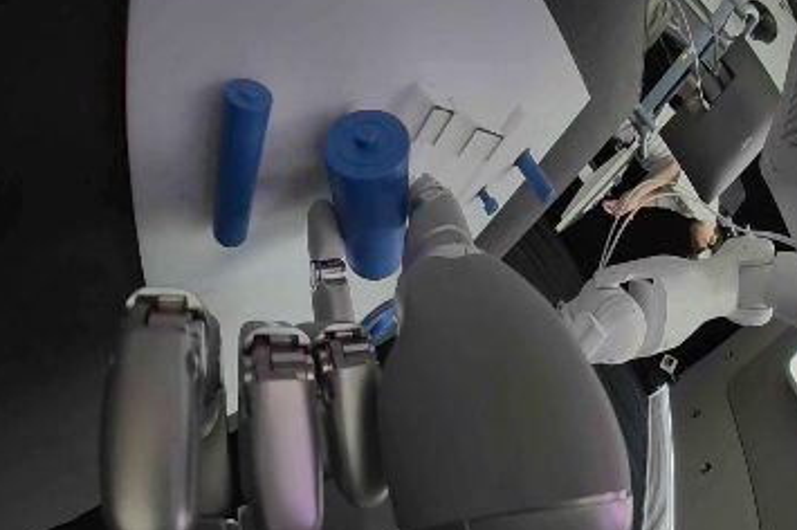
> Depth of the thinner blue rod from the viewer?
7.8 cm
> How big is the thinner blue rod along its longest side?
4.9 cm
